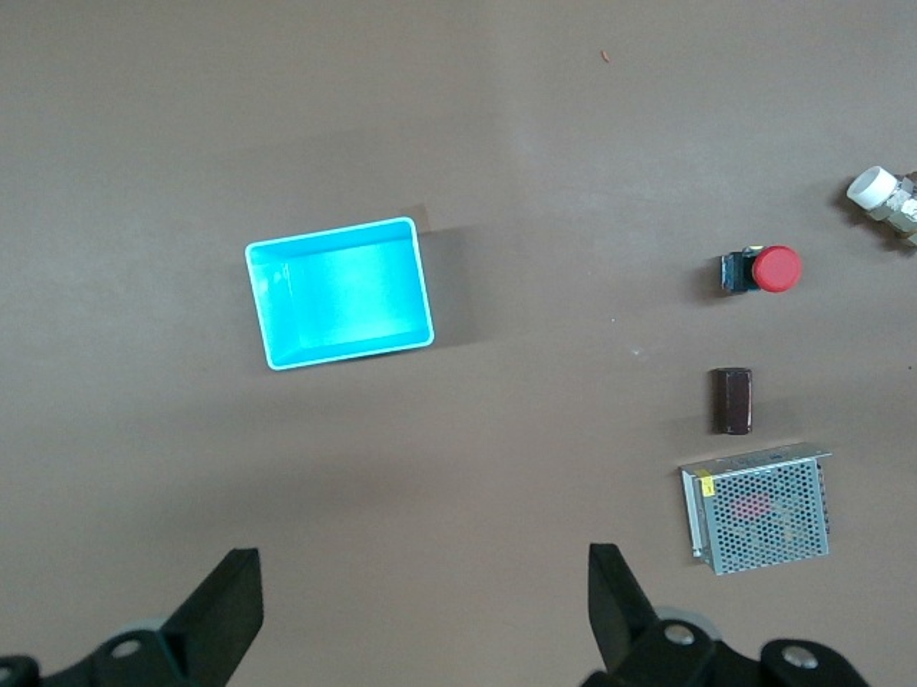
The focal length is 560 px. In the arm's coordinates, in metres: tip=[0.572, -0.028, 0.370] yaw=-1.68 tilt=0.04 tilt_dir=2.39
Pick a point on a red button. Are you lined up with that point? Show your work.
Red button: pixel (778, 264)
Spot straight below the gripper: (461, 367)
Error right in the image: about 0.262 m
Error up in the image: about 0.093 m
Image right, in the arm's axes = (cos(yaw), sin(yaw)) = (cos(-1.68), sin(-1.68)) = (-0.109, -0.994)
Image up, in the arm's axes = (-sin(yaw), cos(yaw)) = (0.994, -0.109)
Move = error right * image right + error up * image up = 0.262 * (-0.109, -0.994) + 0.093 * (0.994, -0.109) = (0.064, -0.271) m
New position = tip + move = (0.572, -0.028) + (0.064, -0.271) = (0.636, -0.299) m
Distance to move = sqrt(0.064^2 + (-0.271)^2) = 0.278 m
Lined up (within 0.02 m)? 0.278 >= 0.02, so no
